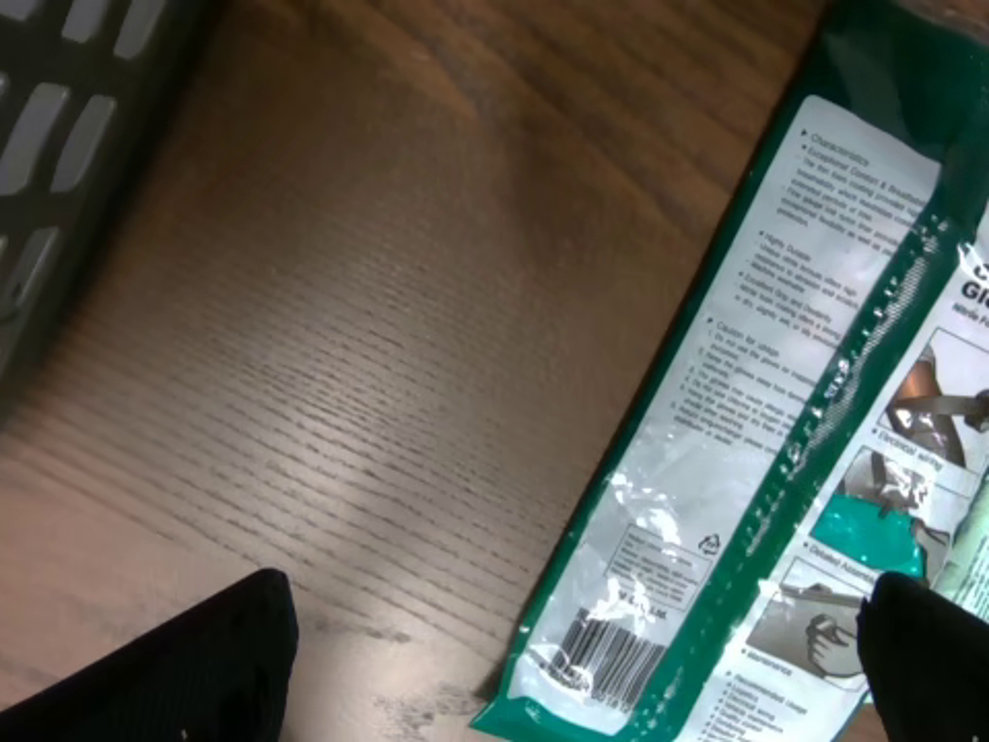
Test: the printed barcode @ (606,660) width greater than 2 cm? Return a boolean.
true

the depth at the printed barcode @ (606,660)?
The camera is 25.1 cm from the printed barcode @ (606,660).

